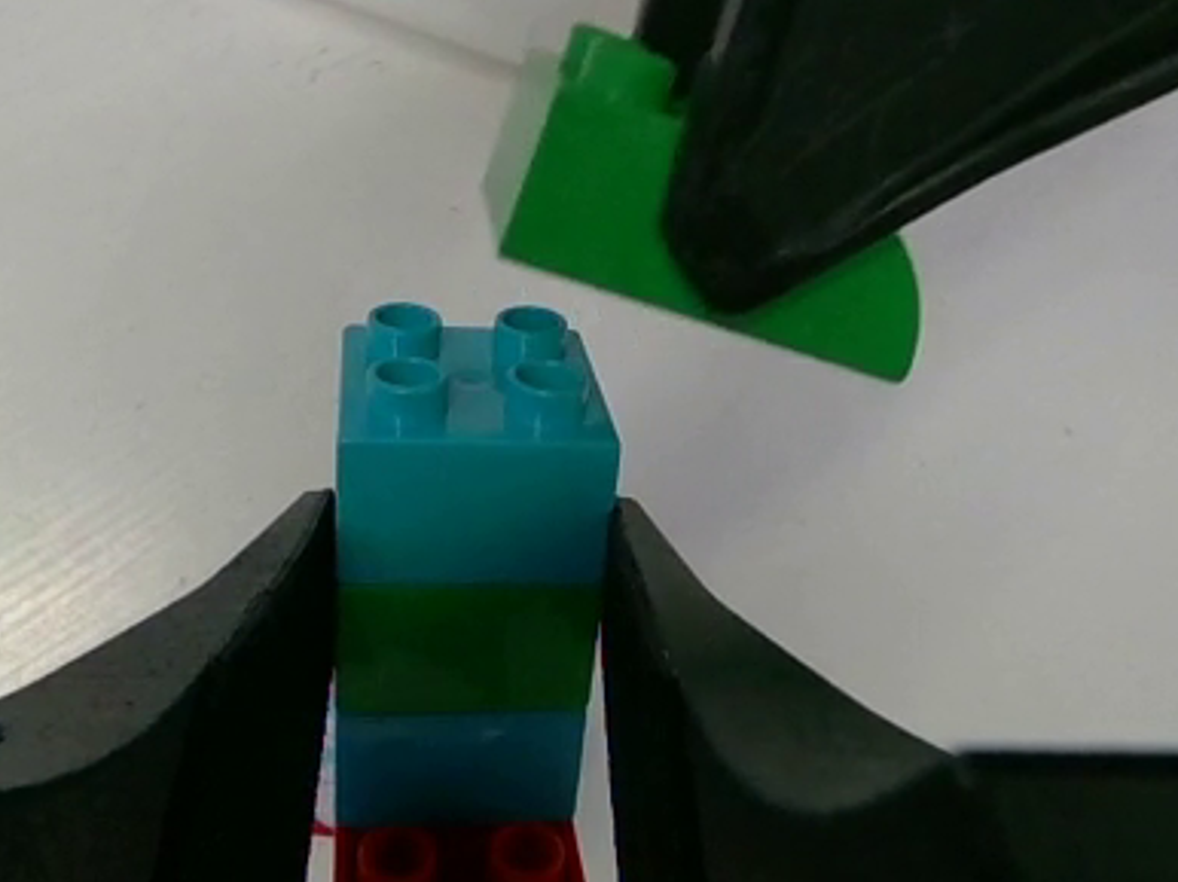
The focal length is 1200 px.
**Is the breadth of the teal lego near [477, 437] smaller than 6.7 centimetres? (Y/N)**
Y

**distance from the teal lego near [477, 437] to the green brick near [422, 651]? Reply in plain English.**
Straight-line distance, the teal lego near [477, 437] to the green brick near [422, 651]: 2.8 centimetres.

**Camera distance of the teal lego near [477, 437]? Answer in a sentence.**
Seen from the camera, the teal lego near [477, 437] lies at a depth of 13.1 centimetres.

